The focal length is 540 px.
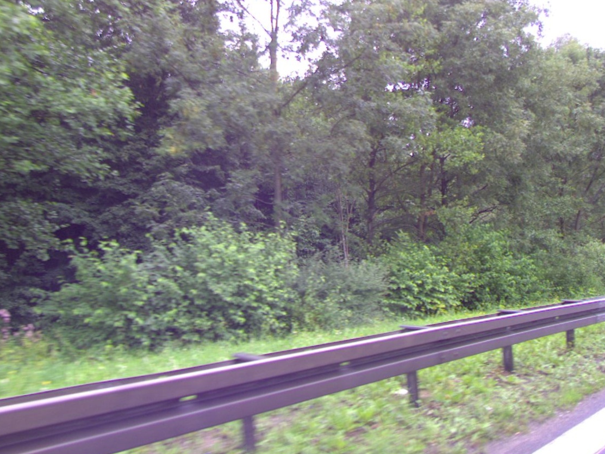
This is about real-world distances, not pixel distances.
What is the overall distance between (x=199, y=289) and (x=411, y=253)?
7.76 metres

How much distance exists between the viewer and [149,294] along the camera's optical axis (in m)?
9.07

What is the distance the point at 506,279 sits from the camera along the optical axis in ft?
56.4

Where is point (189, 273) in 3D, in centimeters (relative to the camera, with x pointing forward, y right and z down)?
(945, -202, 79)

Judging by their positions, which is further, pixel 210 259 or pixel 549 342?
pixel 210 259

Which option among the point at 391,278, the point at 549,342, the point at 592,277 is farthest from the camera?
the point at 592,277

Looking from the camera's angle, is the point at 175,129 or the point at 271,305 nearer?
the point at 175,129

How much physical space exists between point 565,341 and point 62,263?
66.1 feet

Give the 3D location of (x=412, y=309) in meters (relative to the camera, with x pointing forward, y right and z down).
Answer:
(14.46, 2.79, 2.06)

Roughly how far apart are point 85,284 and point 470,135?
11.8m

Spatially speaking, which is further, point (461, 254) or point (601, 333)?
point (461, 254)

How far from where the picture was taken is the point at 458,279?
15.7 m

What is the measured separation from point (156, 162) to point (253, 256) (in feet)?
43.9

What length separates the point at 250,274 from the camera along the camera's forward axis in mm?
10031

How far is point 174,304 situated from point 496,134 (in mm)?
10394

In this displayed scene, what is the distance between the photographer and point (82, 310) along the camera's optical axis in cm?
835

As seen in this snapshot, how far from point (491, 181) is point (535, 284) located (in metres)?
5.14

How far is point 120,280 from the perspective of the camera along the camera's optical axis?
8.78 m

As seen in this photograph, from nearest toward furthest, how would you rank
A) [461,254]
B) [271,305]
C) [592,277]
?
[271,305] < [461,254] < [592,277]

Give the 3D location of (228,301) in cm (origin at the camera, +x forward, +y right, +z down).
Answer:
(992, -139, 134)

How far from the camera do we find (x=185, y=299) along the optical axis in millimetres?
10176

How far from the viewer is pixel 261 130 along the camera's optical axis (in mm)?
11681

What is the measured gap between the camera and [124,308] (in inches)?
363
